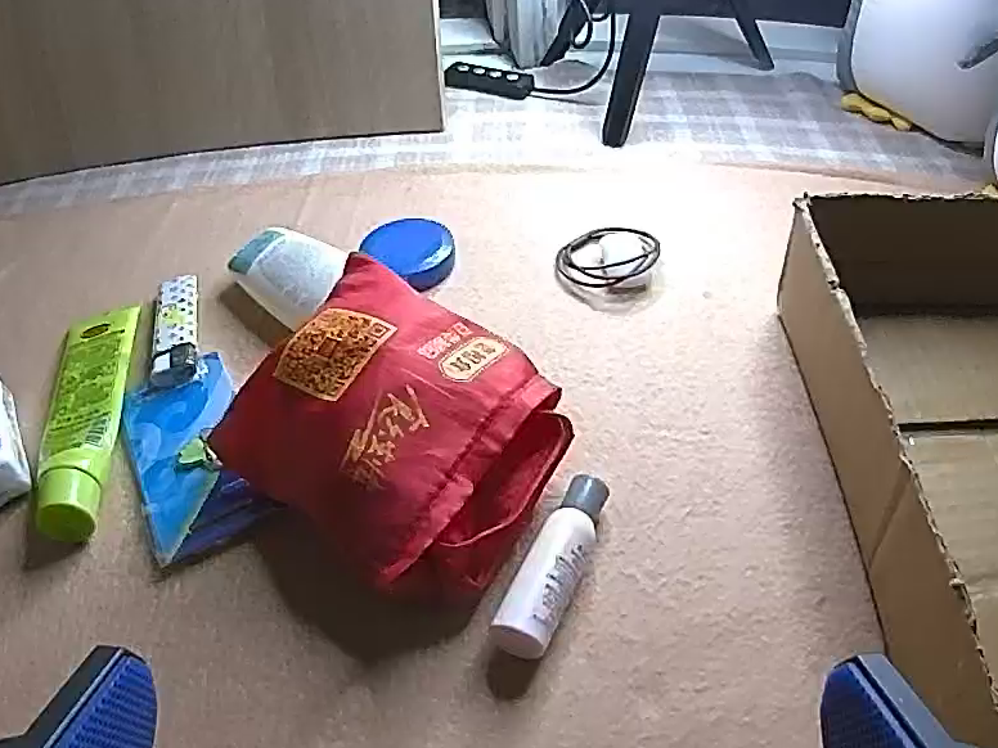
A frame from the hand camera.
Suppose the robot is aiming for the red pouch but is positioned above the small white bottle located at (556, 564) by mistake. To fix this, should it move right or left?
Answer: left
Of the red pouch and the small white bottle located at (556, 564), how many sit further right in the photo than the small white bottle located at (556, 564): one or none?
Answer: none
